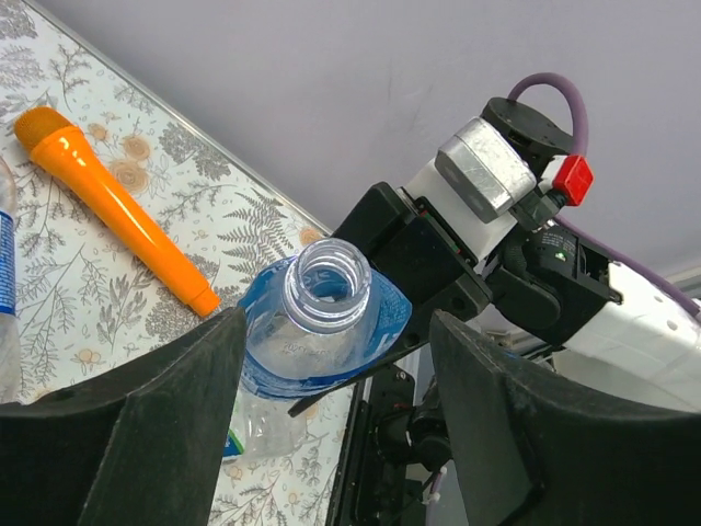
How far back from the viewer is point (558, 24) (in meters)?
0.41

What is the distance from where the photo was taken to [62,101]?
43.0 centimetres

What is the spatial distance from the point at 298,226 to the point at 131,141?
0.22 metres

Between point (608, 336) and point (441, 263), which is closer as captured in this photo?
point (441, 263)

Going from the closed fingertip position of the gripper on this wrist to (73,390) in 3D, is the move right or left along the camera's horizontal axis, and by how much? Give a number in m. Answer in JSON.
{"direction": "left", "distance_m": 0.047}

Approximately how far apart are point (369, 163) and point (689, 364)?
0.40 m

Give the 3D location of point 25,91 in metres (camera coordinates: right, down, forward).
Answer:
(-0.305, -0.169, 0.409)

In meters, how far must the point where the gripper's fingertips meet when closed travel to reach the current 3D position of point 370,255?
0.11

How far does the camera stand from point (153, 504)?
0.08m

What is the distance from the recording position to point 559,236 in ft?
0.99

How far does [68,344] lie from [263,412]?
0.17 meters

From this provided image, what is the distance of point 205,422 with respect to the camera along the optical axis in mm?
105

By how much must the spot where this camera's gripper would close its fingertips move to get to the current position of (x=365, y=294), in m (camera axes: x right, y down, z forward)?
(0.009, -0.009, 0.000)

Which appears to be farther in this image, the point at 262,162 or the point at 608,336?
the point at 262,162

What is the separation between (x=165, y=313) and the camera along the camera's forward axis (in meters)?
0.41

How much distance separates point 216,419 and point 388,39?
1.484ft

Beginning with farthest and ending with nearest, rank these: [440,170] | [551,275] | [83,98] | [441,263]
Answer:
[83,98] > [551,275] > [441,263] > [440,170]

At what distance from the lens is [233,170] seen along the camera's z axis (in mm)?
546

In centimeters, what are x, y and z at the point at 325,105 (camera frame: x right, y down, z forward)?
(-2.0, -19.7, 52.4)

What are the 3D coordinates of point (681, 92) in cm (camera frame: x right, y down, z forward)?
(34.6, -17.7, 43.2)

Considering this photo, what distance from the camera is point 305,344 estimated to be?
154 millimetres

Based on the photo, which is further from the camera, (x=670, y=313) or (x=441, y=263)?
(x=670, y=313)

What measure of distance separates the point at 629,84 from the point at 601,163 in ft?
0.31

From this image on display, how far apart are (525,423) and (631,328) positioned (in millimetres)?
270

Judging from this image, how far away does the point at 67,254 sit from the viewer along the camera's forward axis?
37.5cm

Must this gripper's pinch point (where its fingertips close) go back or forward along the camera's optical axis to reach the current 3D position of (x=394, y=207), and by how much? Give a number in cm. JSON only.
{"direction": "forward", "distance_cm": 7.7}

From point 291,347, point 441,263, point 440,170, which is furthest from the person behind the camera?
point 441,263
